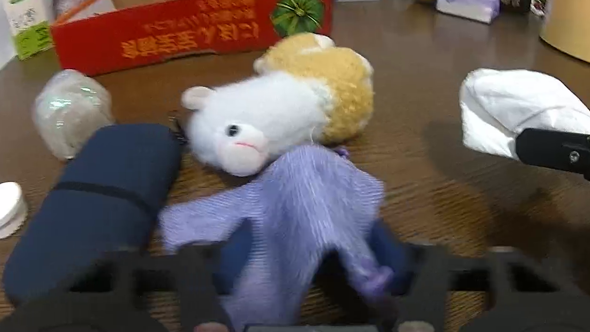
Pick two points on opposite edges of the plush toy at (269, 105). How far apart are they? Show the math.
Actual size ≈ 12.2 cm
Edges: (188, 136), (371, 68)
Size in the image = √((371 - 188)² + (136 - 68)²) = 195 px
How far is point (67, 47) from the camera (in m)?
0.317
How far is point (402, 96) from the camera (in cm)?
29.9
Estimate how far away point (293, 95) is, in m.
0.192
